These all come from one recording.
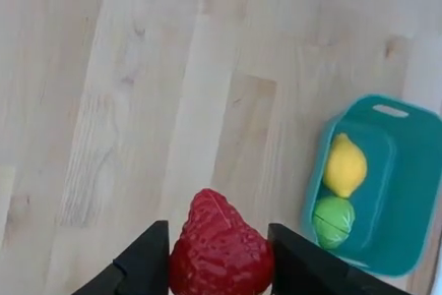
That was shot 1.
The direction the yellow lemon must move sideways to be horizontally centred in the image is left.
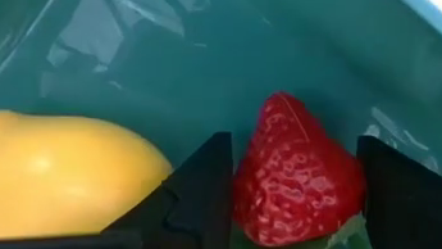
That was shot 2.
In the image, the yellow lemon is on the left.
